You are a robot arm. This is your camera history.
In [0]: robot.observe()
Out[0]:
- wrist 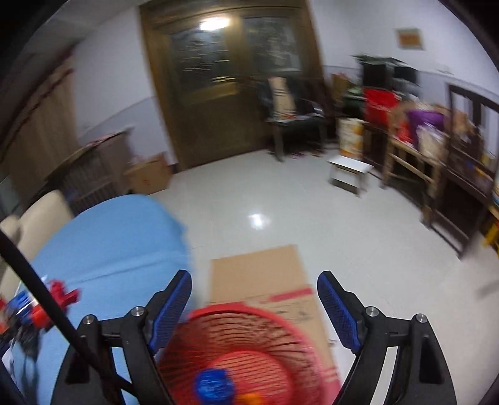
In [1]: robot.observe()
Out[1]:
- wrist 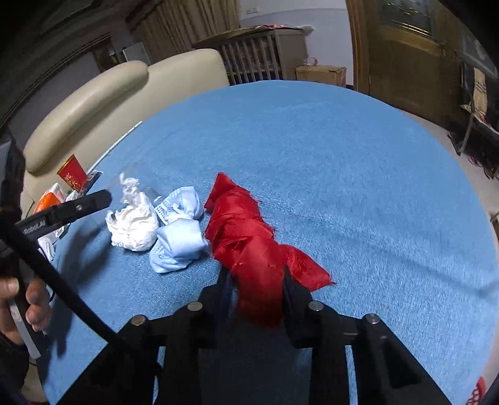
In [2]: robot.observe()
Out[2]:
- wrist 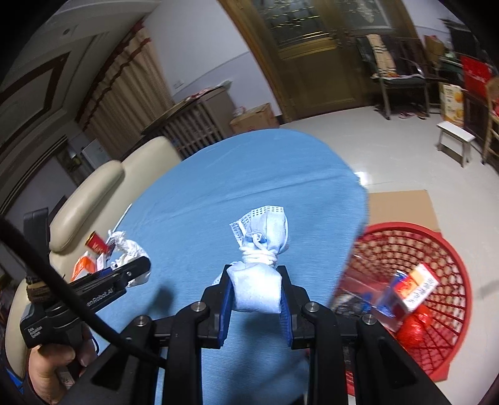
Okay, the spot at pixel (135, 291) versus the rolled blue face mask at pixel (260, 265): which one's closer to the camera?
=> the rolled blue face mask at pixel (260, 265)
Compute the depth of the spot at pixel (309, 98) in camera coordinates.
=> 81.8 inches
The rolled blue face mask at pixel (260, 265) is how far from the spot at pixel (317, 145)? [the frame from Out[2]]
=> 14.2 inches
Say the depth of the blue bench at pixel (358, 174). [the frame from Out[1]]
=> 6.7 inches
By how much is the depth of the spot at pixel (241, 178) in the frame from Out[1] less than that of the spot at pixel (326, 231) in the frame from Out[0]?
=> 36.3 inches
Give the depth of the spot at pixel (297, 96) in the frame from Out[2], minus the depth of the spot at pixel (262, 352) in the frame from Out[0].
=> 72.7 inches
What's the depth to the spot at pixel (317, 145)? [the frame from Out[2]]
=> 15.2 inches
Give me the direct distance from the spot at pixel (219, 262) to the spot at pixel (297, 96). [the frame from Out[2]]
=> 100.9 inches
